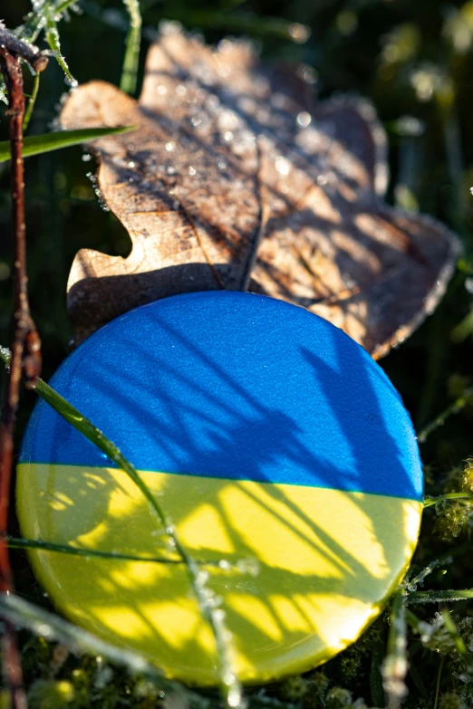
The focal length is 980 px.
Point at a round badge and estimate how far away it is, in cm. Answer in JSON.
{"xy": [226, 484], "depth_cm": 12.6}
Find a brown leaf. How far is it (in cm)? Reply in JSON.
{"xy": [251, 198], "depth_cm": 15.5}
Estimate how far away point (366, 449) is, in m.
0.131
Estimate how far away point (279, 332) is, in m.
0.138
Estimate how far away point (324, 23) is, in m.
0.218
